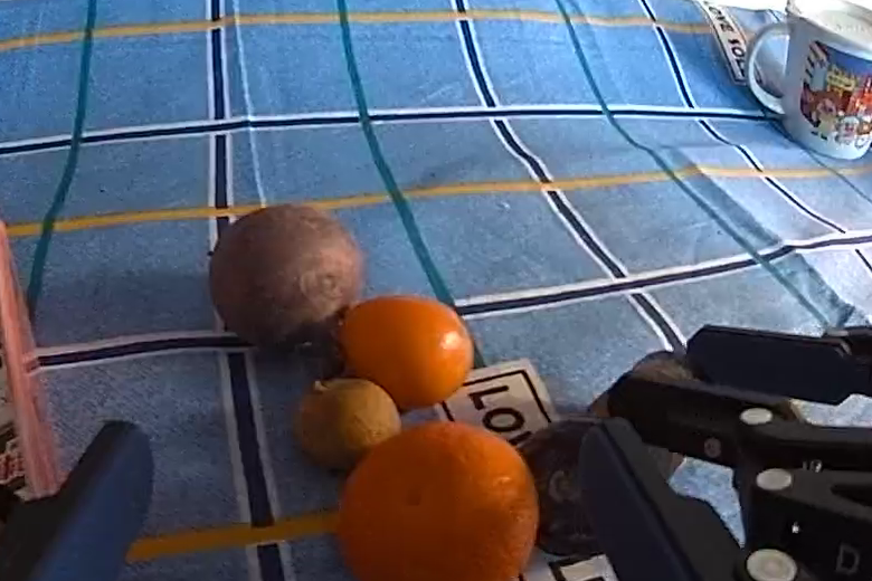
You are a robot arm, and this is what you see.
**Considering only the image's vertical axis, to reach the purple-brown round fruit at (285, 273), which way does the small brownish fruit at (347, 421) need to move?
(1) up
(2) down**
(1) up

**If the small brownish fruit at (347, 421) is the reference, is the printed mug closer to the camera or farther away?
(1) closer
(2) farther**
(2) farther

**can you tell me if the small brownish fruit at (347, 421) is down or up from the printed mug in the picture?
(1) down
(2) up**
(1) down

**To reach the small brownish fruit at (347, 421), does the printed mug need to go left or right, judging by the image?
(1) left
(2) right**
(1) left

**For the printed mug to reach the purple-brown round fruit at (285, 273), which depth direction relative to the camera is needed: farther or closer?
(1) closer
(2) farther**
(1) closer

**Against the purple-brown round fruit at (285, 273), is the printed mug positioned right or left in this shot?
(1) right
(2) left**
(1) right

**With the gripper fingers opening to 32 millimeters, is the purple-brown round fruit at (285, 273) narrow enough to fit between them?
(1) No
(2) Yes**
(1) No

